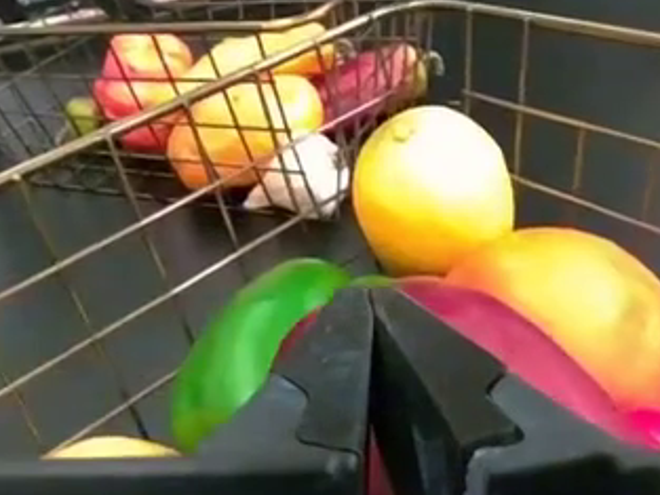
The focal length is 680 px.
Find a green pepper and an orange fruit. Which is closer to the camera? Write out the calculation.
Green pepper: at (222, 375), depth ≈ 18.9 cm
Orange fruit: at (433, 192), depth ≈ 24.3 cm
Depths: 18.9 < 24.3
Closer to the camera: green pepper
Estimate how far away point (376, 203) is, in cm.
25.3
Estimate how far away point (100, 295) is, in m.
0.351
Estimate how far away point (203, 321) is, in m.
0.319
